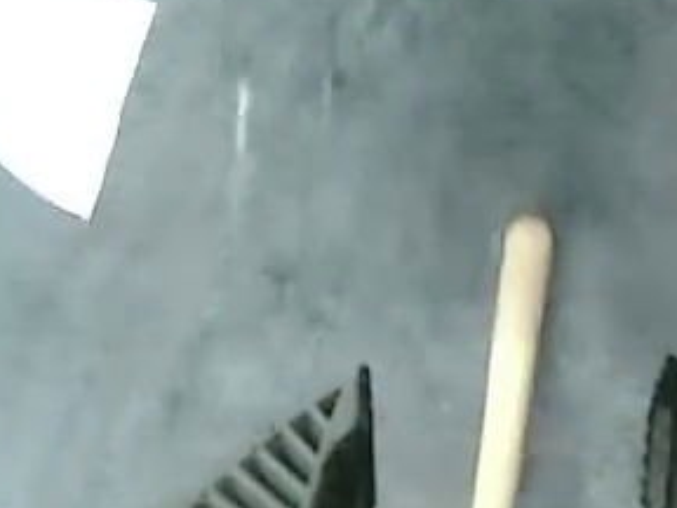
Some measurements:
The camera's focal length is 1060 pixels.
The distance between the lens and point (276, 262) is 14 centimetres.
The actual distance between point (544, 215) and point (325, 292) is close to 3 centimetres.
As far as I can tell, point (433, 471) is 16 centimetres from the camera.
